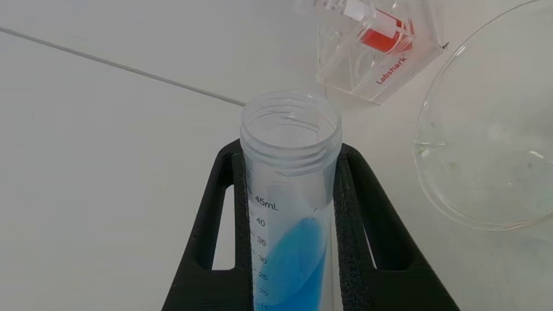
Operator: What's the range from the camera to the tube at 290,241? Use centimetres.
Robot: It's 12.9 centimetres away.
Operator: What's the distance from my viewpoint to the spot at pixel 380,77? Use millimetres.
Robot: Approximately 340 millimetres.
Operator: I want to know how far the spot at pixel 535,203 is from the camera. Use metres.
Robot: Roughly 0.205 metres from the viewpoint.
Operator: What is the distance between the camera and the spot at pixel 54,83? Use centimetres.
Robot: Depth: 32.2 centimetres.
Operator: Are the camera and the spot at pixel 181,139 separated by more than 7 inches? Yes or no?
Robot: yes
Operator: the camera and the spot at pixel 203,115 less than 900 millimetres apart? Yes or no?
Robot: yes
